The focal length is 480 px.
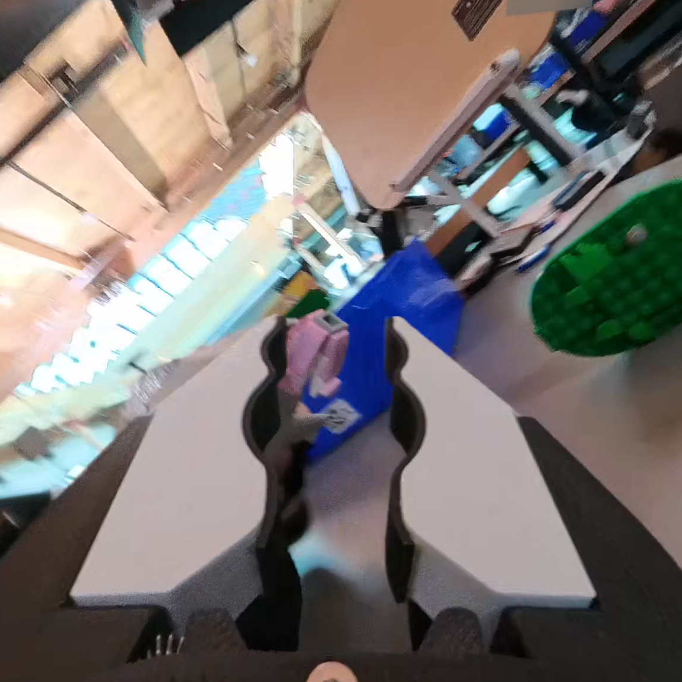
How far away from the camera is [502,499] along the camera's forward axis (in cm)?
7.6

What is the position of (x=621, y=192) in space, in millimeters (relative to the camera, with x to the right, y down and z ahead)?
(259, -136, 449)

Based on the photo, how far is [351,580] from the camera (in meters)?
0.270

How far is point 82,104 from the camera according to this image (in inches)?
162.60

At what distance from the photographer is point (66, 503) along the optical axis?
75 millimetres

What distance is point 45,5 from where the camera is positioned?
2.019 m

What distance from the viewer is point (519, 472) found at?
0.081 m

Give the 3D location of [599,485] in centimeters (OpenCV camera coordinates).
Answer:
(4.3, 2.4, 7.8)

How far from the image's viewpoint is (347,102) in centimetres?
67.6

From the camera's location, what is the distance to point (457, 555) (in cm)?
6.7

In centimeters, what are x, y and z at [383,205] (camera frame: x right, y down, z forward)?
(6.1, -19.3, 69.9)

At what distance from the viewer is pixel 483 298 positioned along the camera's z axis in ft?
1.756
